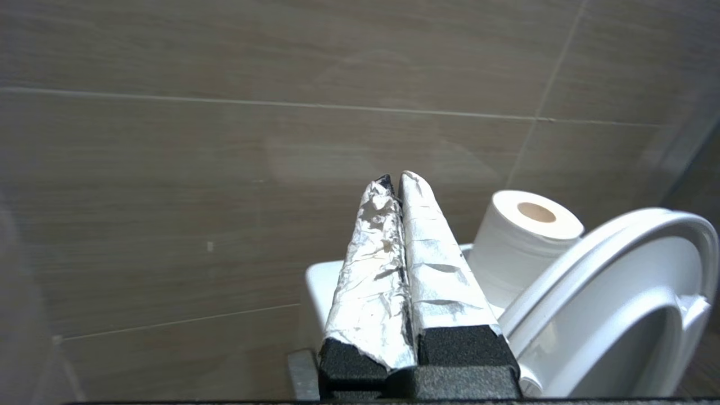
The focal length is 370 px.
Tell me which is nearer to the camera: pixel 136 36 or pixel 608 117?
pixel 136 36

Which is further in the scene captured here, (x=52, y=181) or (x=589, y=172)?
(x=589, y=172)

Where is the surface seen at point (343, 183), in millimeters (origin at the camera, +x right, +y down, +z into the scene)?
(-23, -27, 450)

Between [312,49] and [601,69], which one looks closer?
[312,49]

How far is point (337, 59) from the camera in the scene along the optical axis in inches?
14.25

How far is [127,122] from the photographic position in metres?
0.33

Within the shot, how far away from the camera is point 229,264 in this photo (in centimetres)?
45.7

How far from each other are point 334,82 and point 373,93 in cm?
4.6

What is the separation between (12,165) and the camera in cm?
31.6

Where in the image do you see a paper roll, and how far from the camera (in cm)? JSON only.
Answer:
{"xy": [525, 235], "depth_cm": 34.6}

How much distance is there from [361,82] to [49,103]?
0.27 m

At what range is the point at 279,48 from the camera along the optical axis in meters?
0.34

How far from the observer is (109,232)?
0.38m

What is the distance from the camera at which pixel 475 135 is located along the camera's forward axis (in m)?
0.48

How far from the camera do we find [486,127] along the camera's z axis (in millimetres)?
483

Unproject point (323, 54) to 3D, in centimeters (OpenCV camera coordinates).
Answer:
(-3.8, -14.5, 35.5)

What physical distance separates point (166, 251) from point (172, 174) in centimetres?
10.3

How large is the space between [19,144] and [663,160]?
918 millimetres
